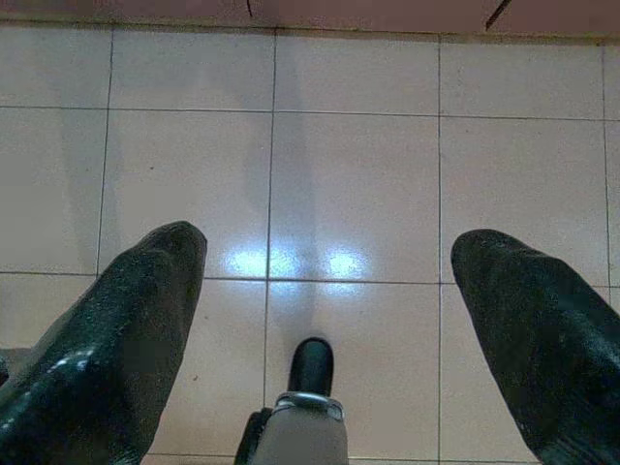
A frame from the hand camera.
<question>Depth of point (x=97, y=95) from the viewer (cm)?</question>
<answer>Maybe 70.0 cm.</answer>
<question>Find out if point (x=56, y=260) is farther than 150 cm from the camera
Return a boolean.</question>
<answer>false</answer>
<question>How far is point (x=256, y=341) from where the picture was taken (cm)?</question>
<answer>Roughly 64.7 cm.</answer>
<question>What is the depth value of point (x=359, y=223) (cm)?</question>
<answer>Point (x=359, y=223) sits about 66.7 cm away.</answer>
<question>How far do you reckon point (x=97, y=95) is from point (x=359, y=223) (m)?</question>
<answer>Approximately 0.530 m.</answer>
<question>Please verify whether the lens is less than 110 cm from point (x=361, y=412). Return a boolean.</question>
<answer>true</answer>
